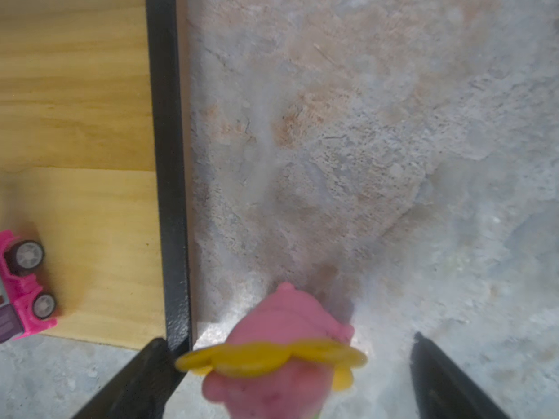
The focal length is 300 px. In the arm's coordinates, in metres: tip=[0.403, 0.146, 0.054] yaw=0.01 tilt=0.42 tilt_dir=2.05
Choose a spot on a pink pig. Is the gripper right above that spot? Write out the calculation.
Pink pig: at (273, 404)
Going straight down, the gripper lands at: (287, 354)
Gap right in the image ≈ -0.001 m
Gap up in the image ≈ -0.003 m
Image right, in the arm's axes = (cos(yaw), sin(yaw)) = (cos(0.01), sin(0.01)) = (1.000, 0.010)
Image up, in the arm's axes = (-sin(yaw), cos(yaw)) = (-0.010, 1.000)
Move = gap right · image right + gap up · image up = -0.001 · (1.000, 0.010) + (-0.003) · (-0.010, 1.000) = (-0.001, -0.003) m
Goal = tip + move = (0.403, 0.146) + (-0.001, -0.003) = (0.402, 0.143) m
Length of the move = √((-0.001)² + (-0.003)²) = 0.003 m
Lined up (within 0.02 m)? 0.003 < 0.02, so yes
